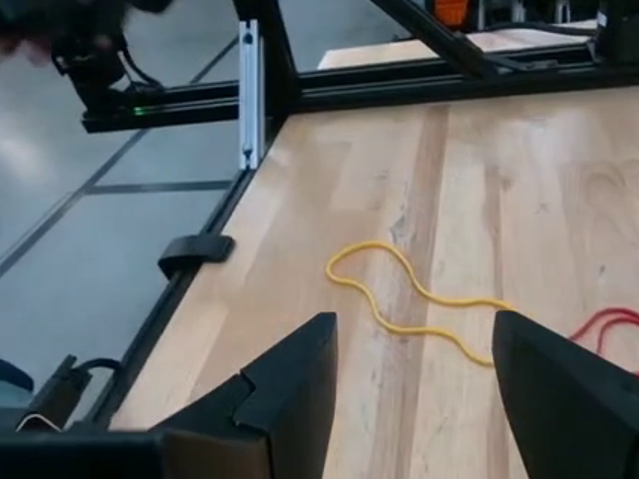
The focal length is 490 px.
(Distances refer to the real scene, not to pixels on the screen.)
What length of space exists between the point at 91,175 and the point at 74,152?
0.36 m

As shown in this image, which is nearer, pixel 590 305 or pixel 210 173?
pixel 590 305

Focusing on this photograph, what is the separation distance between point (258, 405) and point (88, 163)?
2.85 m

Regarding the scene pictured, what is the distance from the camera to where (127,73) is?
659 mm

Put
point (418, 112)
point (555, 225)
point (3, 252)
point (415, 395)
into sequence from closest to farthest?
point (415, 395)
point (555, 225)
point (418, 112)
point (3, 252)

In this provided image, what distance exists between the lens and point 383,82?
1.830ft

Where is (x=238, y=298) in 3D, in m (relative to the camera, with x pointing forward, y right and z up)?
(0.362, -0.057, -0.043)

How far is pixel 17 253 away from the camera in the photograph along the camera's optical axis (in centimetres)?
211.3

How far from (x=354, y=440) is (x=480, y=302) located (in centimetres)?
11.7

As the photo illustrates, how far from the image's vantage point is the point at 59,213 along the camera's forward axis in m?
2.29

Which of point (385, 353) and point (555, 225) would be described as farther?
point (555, 225)

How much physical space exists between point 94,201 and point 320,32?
1770mm

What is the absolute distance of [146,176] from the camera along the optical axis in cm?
237.0

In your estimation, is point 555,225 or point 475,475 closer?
point 475,475

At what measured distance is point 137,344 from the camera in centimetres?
35.2

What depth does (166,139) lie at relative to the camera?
265.0 centimetres

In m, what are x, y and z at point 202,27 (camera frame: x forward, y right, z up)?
(3.826, -0.875, 1.609)

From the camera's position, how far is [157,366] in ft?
1.09

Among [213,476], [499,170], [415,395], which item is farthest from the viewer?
[499,170]

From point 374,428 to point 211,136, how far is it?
2456 mm

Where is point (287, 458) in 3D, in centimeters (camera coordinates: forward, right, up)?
(6.6, -0.4, -2.9)

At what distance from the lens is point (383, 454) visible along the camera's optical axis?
246 millimetres

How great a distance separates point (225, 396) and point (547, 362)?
0.05 m
